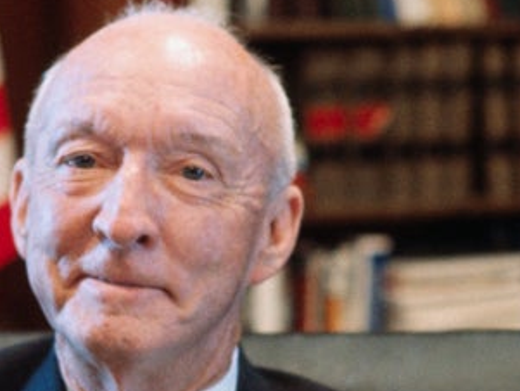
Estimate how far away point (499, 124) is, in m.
3.342
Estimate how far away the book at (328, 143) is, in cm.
320.9
